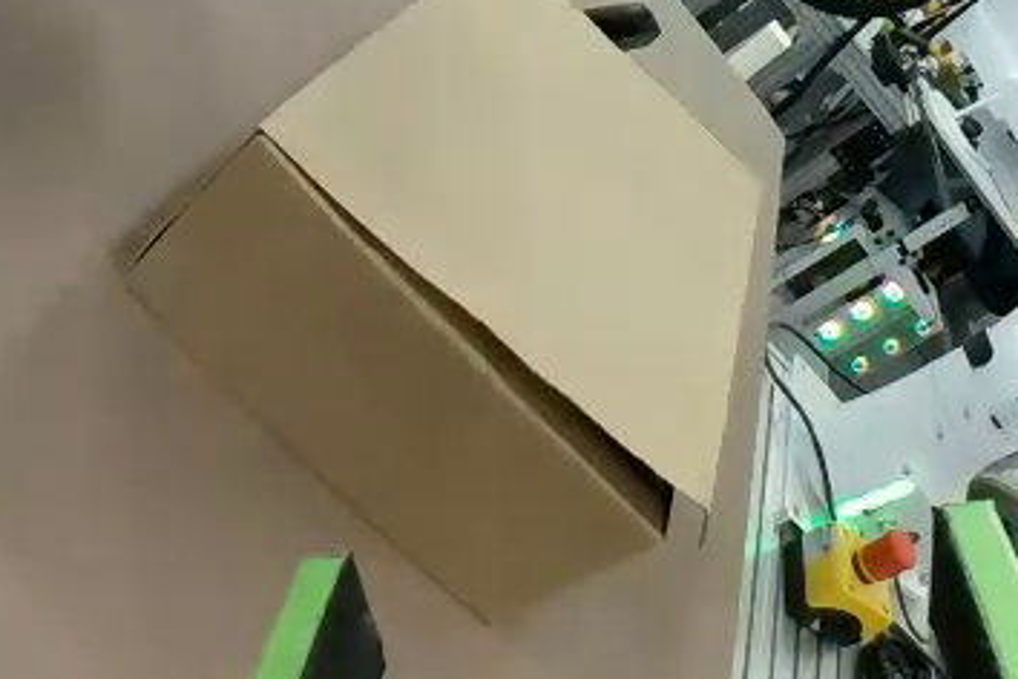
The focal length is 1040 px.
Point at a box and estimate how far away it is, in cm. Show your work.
Position in the image: (461, 274)
Edges: (297, 95), (709, 497)
Apparent span = sqrt((709 - 297)^2 + (497 - 95)^2) = 576 px
Real span: about 18.4 cm
Distance = focal length * real span / apparent span = 1040 * 18.4 / 576 = 33.2 cm
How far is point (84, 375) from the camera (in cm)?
28.0
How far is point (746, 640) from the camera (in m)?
0.73
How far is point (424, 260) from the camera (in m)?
0.30
